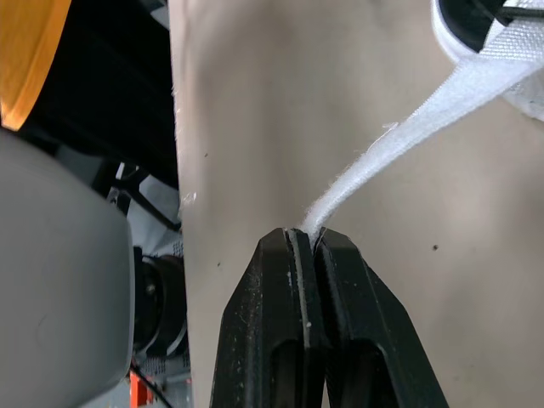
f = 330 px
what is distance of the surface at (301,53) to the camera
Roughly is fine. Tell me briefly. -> Its depth is about 23 cm.
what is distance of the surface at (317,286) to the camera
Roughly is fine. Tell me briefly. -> Its depth is about 7 cm.
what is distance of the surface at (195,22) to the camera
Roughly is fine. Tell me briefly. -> Its depth is about 31 cm.
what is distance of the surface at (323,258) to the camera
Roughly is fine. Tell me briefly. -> Its depth is about 7 cm.
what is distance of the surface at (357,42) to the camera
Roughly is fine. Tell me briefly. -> Its depth is about 20 cm.
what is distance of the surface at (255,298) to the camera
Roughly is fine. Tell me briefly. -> Its depth is about 6 cm.
